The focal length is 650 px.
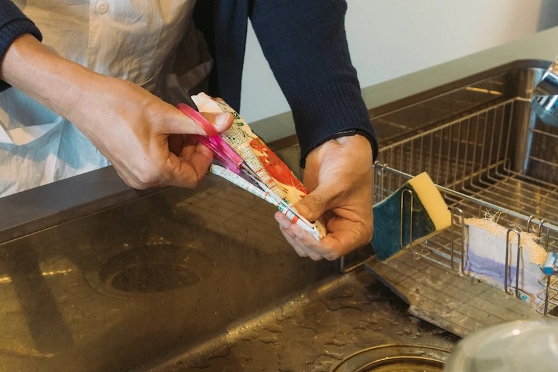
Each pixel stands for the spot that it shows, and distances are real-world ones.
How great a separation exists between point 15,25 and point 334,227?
316 mm

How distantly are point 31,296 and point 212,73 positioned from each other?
0.38 meters

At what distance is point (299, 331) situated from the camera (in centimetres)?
73

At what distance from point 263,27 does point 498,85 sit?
16.3 inches

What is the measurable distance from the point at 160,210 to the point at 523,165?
591 millimetres

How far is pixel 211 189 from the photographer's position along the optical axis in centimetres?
66

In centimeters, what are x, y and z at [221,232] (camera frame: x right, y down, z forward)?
(-6, 5, 68)

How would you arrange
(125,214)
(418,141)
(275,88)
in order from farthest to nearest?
1. (275,88)
2. (418,141)
3. (125,214)

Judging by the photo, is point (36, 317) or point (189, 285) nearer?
point (36, 317)

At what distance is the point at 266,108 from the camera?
1.83m

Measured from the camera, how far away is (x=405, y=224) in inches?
28.8

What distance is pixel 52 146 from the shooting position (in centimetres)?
72

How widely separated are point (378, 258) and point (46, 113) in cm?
41

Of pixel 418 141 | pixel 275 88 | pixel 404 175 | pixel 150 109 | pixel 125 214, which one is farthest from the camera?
pixel 275 88

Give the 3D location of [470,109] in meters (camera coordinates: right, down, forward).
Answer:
(0.27, -0.11, 0.93)

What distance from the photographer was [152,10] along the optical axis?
2.25ft

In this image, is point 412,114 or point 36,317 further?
point 412,114

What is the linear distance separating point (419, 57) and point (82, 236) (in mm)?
1669

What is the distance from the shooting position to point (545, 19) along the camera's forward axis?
2471mm

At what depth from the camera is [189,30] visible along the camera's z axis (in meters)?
0.81

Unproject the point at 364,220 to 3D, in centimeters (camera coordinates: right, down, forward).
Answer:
(8, 3, 61)

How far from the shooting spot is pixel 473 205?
2.90ft

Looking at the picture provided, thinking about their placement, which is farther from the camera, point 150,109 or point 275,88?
point 275,88
